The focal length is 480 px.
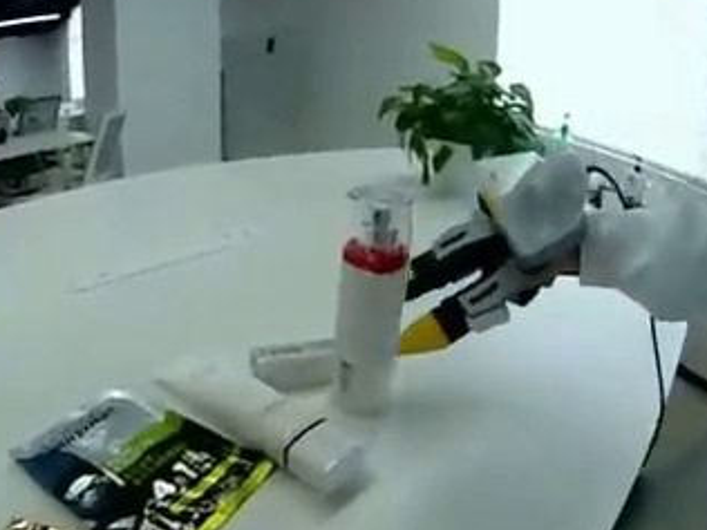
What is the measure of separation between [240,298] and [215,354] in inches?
4.51

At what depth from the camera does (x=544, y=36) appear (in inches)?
87.56

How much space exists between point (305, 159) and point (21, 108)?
9.646 feet

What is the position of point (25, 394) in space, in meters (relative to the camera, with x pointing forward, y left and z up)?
(0.323, 0.277, -0.101)

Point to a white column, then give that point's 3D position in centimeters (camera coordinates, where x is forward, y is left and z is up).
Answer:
(153,14), at (247.5, 112.0, 161.9)

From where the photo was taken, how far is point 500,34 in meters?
2.38

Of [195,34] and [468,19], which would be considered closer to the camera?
[468,19]

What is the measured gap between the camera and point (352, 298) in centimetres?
32.4

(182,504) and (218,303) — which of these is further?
(218,303)

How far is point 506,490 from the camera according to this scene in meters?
0.30

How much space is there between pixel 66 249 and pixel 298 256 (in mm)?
360

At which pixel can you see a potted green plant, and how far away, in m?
(466, 115), 0.998 m

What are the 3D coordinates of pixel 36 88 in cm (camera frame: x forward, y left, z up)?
(412.5, 326.3, 214.3)

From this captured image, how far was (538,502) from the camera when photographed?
11.36 inches

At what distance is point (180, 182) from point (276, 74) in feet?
8.82

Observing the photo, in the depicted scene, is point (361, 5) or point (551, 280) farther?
point (361, 5)

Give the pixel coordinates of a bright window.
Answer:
[649, 3]

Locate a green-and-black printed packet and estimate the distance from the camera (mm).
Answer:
(142, 472), 266 mm

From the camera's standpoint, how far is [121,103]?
8.242 ft

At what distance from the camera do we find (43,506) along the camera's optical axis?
0.23m

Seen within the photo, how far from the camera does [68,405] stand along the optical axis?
321 mm
